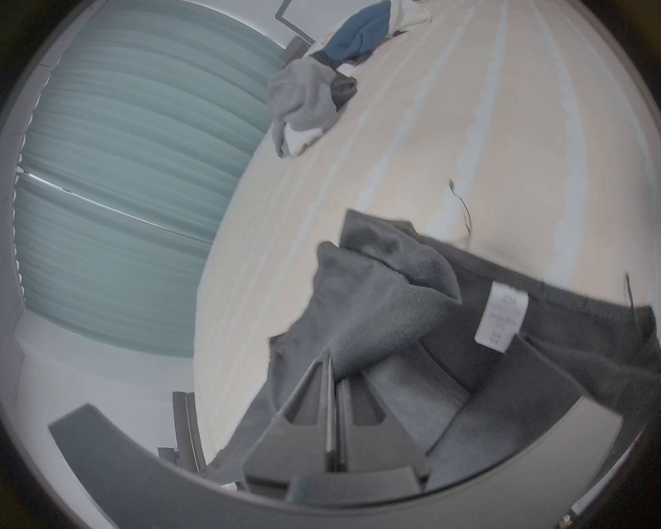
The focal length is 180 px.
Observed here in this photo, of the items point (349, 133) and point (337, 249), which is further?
point (349, 133)

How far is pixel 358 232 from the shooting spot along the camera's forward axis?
0.13 meters

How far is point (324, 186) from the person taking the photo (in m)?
0.21

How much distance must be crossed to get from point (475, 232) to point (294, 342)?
0.17 metres

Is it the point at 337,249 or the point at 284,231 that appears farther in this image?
the point at 284,231

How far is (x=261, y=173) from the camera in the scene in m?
0.55

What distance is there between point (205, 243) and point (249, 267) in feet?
4.25

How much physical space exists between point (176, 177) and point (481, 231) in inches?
63.09

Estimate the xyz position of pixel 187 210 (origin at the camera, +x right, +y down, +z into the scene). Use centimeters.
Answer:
(-109.2, -41.2, 110.4)

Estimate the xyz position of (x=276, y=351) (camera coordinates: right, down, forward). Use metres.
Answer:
(-0.057, 0.093, 0.174)

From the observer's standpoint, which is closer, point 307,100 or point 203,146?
point 307,100

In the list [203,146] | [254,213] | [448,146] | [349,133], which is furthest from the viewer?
[203,146]

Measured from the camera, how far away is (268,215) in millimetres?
341

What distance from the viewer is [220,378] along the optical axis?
352 mm

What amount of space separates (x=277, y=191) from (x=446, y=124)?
0.31m

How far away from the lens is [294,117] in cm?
24.1

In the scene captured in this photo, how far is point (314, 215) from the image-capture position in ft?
0.70

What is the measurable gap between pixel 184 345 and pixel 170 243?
135.7 cm

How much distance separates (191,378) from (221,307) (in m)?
2.15

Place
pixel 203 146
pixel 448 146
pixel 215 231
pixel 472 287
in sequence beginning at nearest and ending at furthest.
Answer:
pixel 472 287
pixel 448 146
pixel 203 146
pixel 215 231

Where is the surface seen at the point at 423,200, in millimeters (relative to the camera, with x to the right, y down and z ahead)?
(69, -47, 117)

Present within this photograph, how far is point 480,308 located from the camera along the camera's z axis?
0.07 meters

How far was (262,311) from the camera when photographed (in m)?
0.25
